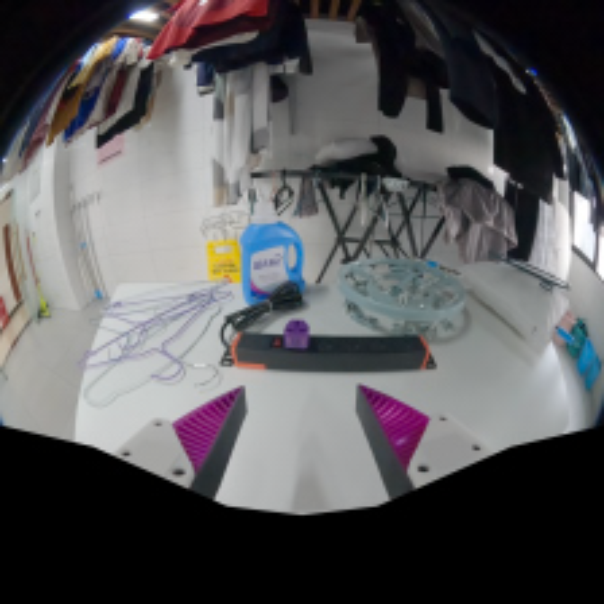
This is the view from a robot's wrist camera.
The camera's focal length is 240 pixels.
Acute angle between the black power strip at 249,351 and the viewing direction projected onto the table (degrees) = 87°
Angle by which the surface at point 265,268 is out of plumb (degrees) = 2°
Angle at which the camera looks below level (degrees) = 30°
